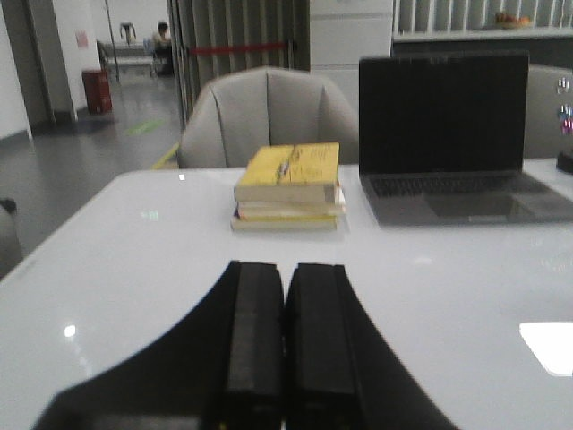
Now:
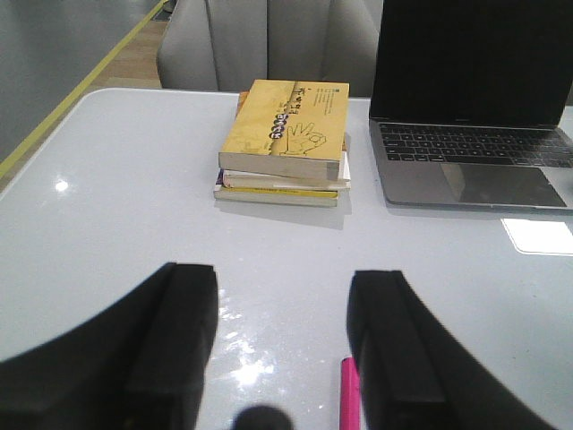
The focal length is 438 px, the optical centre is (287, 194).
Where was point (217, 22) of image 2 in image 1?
[226, 124]
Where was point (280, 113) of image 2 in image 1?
[283, 162]
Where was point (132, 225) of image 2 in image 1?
[162, 250]
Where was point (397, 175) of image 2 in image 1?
[386, 205]
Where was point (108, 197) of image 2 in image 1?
[140, 234]
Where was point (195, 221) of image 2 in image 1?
[216, 244]
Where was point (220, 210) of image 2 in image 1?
[237, 236]
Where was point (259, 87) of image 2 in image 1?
[264, 150]
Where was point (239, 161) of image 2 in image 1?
[252, 192]
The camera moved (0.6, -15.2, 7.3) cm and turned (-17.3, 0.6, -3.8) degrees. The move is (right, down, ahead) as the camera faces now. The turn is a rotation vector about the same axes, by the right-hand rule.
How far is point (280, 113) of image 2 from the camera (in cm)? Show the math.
In image 1: (283, 162)
Lens distortion: small
Without the rotation = (283, 162) rotated by (17.3, -0.6, 3.8) degrees = (285, 21)
Shift in y = 21 - 113 = -92 px
Pixels from centre = 21 - 194 = -173 px
Depth = (focal length * move down - pixels from centre * move ahead) / shift = (438 * (-15.2) - (-173) * 7.3) / (-92) = (-6657.6 - (-1262.9)) / (-92) = -5394.7 / (-92) = 58.6 cm
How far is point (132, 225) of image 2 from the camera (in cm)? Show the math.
In image 1: (162, 250)
Lens distortion: small
Without the rotation = (162, 250) rotated by (17.3, -0.6, 3.8) degrees = (157, 108)
Shift in y = 108 - 225 = -117 px
Pixels from centre = 108 - 194 = -86 px
Depth = (focal length * move down - pixels from centre * move ahead) / shift = (438 * (-15.2) - (-86) * 7.3) / (-117) = (-6657.6 - (-627.8)) / (-117) = -6029.8 / (-117) = 51.5 cm
